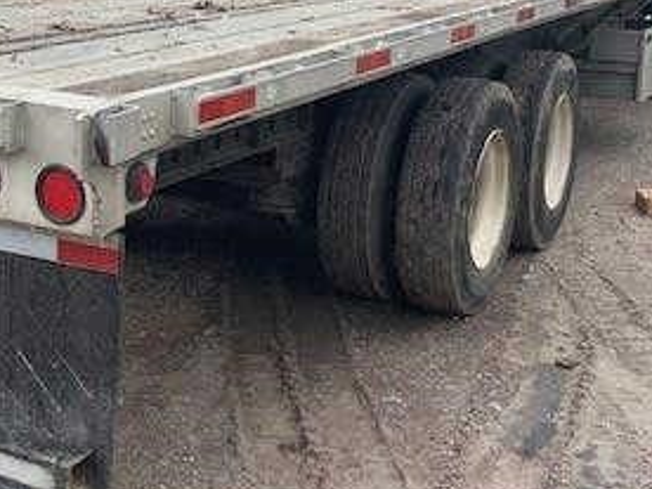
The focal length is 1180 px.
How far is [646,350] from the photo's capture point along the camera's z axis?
554 cm

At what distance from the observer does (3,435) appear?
2.97 meters

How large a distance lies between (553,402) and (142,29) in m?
2.18

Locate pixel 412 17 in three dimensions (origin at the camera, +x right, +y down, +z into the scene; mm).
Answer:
(363, -959, 5022)

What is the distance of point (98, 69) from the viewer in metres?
3.18

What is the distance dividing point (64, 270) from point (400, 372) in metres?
2.39

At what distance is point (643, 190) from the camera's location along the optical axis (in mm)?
8357

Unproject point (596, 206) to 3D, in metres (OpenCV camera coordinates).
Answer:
(1.81, -0.27, 8.30)

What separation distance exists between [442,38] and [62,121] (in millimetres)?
2498

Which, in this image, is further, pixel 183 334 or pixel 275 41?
pixel 183 334

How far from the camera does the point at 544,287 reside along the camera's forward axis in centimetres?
635

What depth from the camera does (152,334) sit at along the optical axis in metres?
5.21

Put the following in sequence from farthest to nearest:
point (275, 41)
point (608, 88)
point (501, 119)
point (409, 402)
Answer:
point (608, 88)
point (501, 119)
point (409, 402)
point (275, 41)

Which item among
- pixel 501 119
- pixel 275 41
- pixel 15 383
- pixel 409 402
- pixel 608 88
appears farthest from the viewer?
pixel 608 88

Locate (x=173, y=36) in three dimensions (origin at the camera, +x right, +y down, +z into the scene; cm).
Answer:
(-53, -72, 404)

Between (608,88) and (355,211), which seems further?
(608,88)

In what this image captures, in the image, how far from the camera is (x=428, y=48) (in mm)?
4624

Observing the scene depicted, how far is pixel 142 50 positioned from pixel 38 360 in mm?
1132

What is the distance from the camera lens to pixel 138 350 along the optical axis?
5.02 meters

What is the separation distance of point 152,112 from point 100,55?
33.5 inches

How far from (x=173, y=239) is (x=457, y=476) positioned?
2.85 m

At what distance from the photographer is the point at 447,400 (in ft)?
15.7

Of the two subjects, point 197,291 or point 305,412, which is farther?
point 197,291
